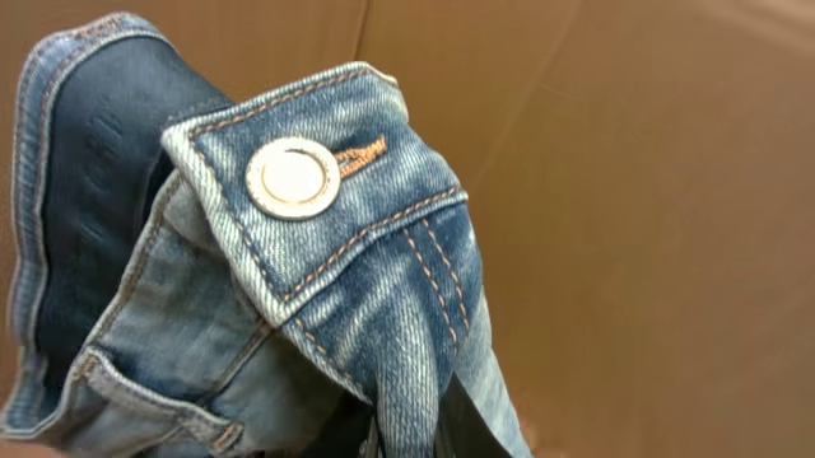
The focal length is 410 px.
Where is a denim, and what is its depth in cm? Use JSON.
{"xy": [273, 312], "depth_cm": 7.4}
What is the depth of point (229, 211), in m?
0.077
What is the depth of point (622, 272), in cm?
36.2
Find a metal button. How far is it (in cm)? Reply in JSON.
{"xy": [293, 171], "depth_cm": 8.2}
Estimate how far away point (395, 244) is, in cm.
8.6
